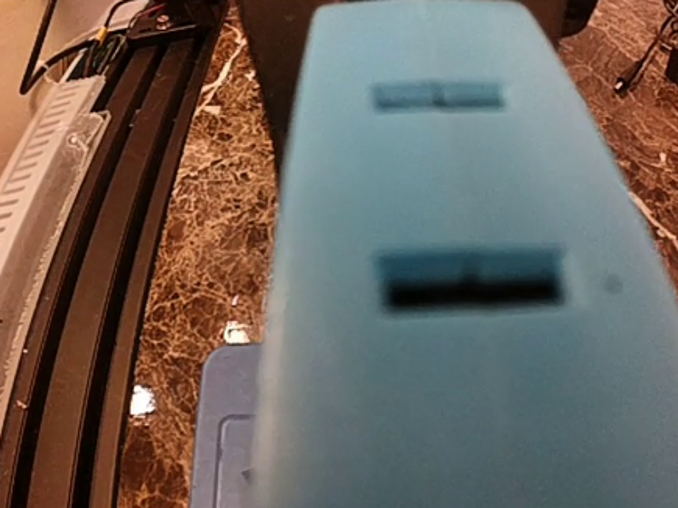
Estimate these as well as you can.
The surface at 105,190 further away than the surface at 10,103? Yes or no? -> no
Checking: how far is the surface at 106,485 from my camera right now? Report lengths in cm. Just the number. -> 16.8
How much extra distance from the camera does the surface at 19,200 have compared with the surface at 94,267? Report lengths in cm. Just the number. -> 3.9
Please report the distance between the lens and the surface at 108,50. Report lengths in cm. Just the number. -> 38.1
